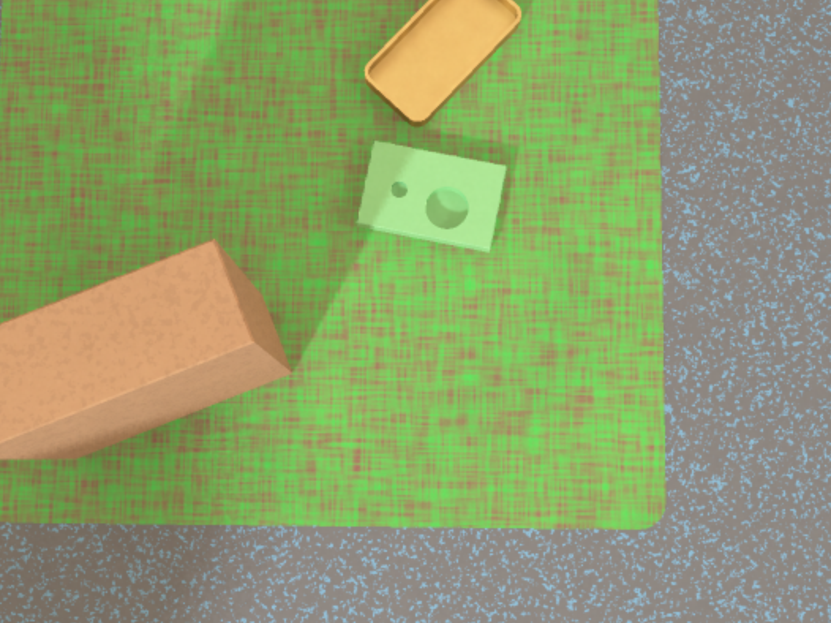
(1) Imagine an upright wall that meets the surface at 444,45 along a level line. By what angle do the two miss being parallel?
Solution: roughly 90 deg
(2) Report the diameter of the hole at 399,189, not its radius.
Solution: roughly 0.008 meters
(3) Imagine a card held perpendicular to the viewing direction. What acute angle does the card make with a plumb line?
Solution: roughly 82 deg
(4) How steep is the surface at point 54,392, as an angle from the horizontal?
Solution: roughly 0 deg
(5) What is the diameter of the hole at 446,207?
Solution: roughly 0.020 meters
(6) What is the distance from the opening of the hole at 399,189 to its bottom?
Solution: roughly 0.004 meters
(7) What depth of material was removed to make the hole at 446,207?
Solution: roughly 0.007 meters
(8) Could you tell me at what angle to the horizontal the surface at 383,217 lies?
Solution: roughly 1 deg
